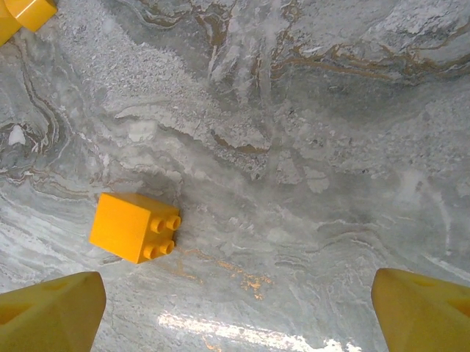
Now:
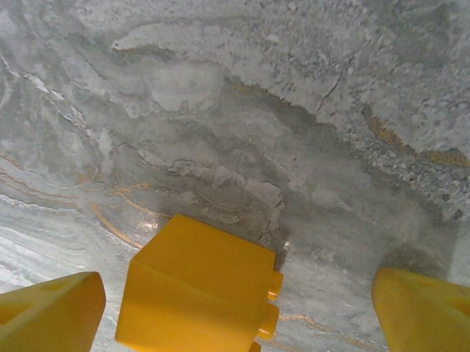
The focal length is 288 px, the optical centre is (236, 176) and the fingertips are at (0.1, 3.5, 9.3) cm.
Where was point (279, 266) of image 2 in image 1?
[182, 217]
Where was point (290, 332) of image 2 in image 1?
[190, 263]
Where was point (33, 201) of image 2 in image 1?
[67, 196]
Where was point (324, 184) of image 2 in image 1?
[199, 168]
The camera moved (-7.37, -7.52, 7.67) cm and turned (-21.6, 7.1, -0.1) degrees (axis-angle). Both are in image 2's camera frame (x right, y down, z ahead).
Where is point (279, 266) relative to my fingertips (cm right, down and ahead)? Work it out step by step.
Match in image 1: (182, 217)
Lens distortion: small
Without the rotation = (182, 217) rotated by (21.6, -7.1, 0.1) degrees = (142, 106)
Disparity in y = 106 - 266 = -160 px
Pixels from centre = 106 - 176 = -70 px
Depth = (focal length * move down - pixels from centre * move ahead) / disparity = (288 * (-7.52) - (-70) * 7.67) / (-160) = (-2165.76 - (-536.9)) / (-160) = -1628.86 / (-160) = 10.2 cm
Right of the camera = (x - centre x) * depth / focal length = (279 - 236) * 10.2 / 288 = 1.5 cm
Down from the camera = (y - centre y) * depth / focal length = (266 - 176) * 10.2 / 288 = 3.2 cm
From the fingertips = (right, down, depth) - fingertips = (1.5, 3.2, 10.2) - (0.1, 3.5, 9.3) = (1.4, -0.3, 0.9) cm
Between the fingers? maybe
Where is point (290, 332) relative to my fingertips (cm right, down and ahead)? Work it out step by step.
Match in image 1: (190, 263)
Lens distortion: small
Without the rotation = (190, 263) rotated by (21.6, -7.1, 0.1) degrees = (155, 152)
Disparity in y = 152 - 332 = -180 px
Pixels from centre = 152 - 176 = -24 px
Depth = (focal length * move down - pixels from centre * move ahead) / disparity = (288 * (-7.52) - (-24) * 7.67) / (-180) = (-2165.76 - (-184.08)) / (-180) = -1981.68 / (-180) = 11.0 cm
Right of the camera = (x - centre x) * depth / focal length = (290 - 236) * 11.0 / 288 = 2.1 cm
Down from the camera = (y - centre y) * depth / focal length = (332 - 176) * 11.0 / 288 = 6.0 cm
From the fingertips = (right, down, depth) - fingertips = (2.1, 6.0, 11.0) - (0.1, 3.5, 9.3) = (2.0, 2.5, 1.7) cm
Between the fingers? no
